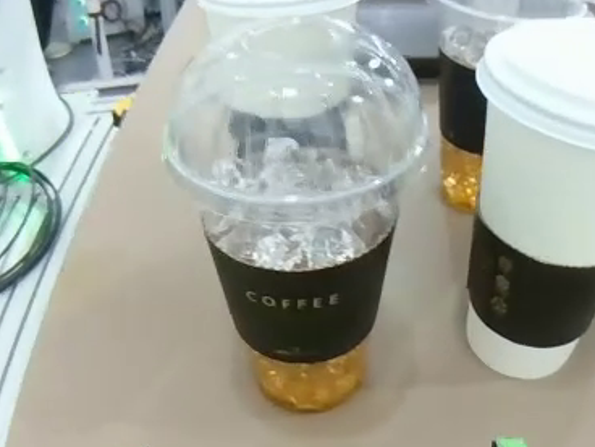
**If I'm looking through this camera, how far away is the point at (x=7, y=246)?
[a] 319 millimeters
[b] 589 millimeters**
[b] 589 millimeters

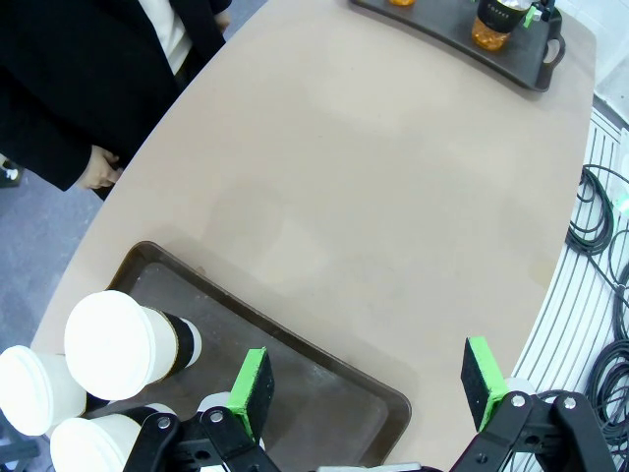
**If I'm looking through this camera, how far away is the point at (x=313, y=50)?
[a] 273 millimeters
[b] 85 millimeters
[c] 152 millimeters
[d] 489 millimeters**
[d] 489 millimeters

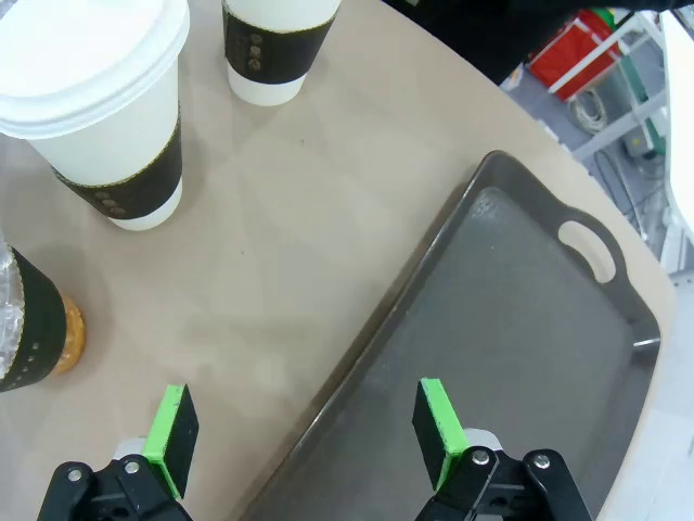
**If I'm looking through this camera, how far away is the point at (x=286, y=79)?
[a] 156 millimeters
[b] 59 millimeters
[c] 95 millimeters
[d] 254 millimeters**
[d] 254 millimeters

